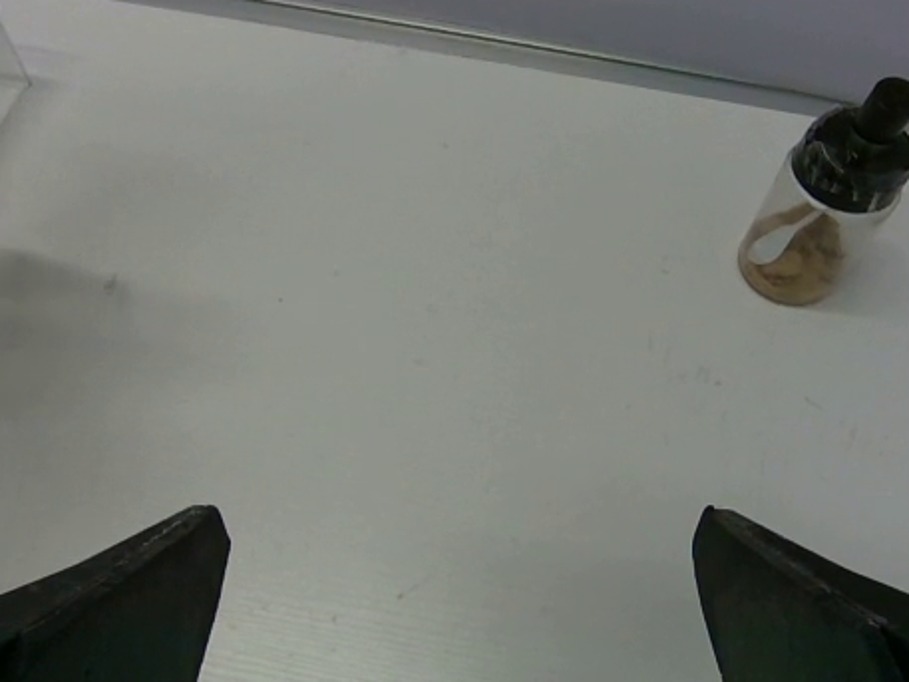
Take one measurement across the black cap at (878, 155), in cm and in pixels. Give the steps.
Actual size ≈ 5.3 cm
Opposite edges: (833, 110), (905, 182)
Apparent size = √((905 - 833)² + (182 - 110)²) = 102 px
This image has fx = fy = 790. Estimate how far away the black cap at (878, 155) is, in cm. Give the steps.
Depth = focal length × actual size / apparent size = 790 × 5.3 / 102 = 41.0 cm
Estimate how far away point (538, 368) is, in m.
0.471
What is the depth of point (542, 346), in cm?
47.8
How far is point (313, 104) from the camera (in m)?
0.569
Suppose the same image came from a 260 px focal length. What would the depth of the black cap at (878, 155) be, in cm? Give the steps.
Depth = focal length × actual size / apparent size = 260 × 5.3 / 102 = 13.5 cm
